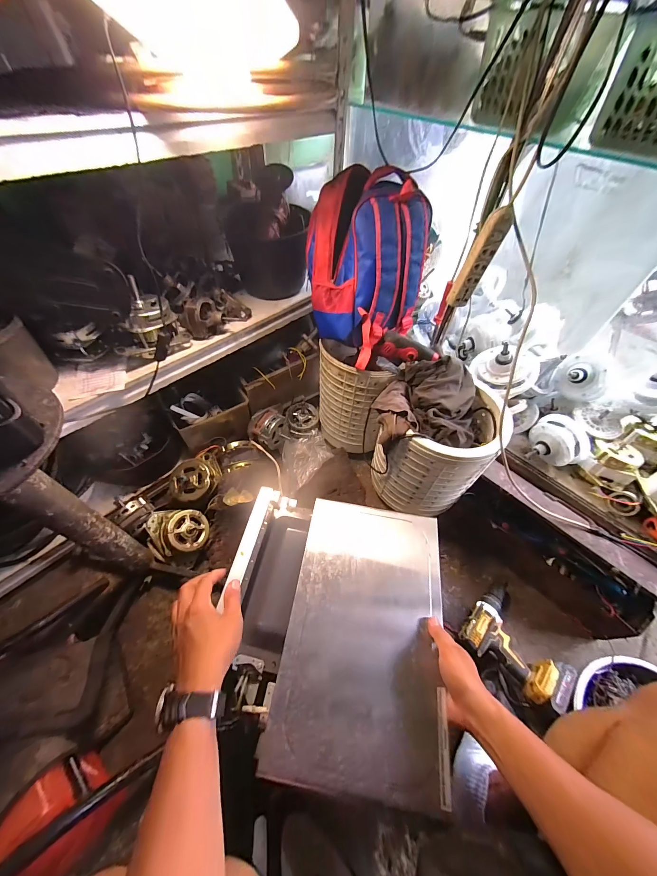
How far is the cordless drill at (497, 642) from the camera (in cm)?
71.8
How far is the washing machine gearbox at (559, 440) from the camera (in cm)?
82.0
